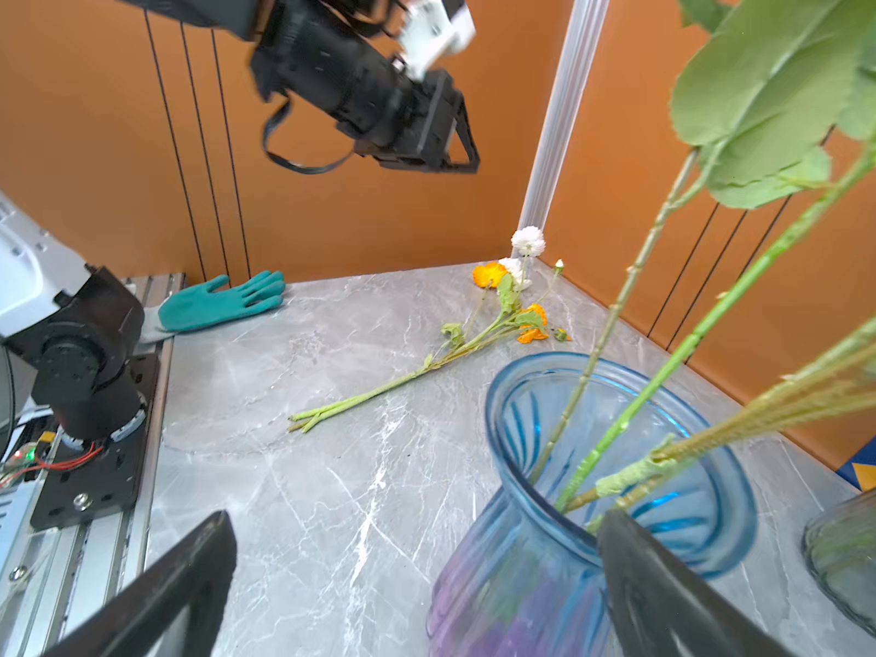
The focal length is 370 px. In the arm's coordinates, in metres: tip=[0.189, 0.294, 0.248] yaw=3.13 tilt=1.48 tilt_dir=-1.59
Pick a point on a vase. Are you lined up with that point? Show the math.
Vase: at (518, 589)
Where the gripper would land if lowered vertically: below the picture
Error right in the picture ≈ 0.056 m
Error up in the picture ≈ 0.030 m
Picture right, in the arm's axes = (cos(yaw), sin(yaw)) = (cos(3.13), sin(3.13)) = (-1.000, 0.012)
Picture up, in the arm's axes = (-sin(yaw), cos(yaw)) = (-0.012, -1.000)
Move = error right × picture right + error up × picture up = 0.056 × (-1.000, 0.012) + 0.030 × (-0.012, -1.000) = (-0.056, -0.029) m
Target = tip + move = (0.189, 0.294) + (-0.056, -0.029) = (0.133, 0.265) m
Length of the move = √((-0.056)² + (-0.029)²) = 0.063 m
Lined up (within 0.02 m)? 0.063 ≥ 0.02, so no
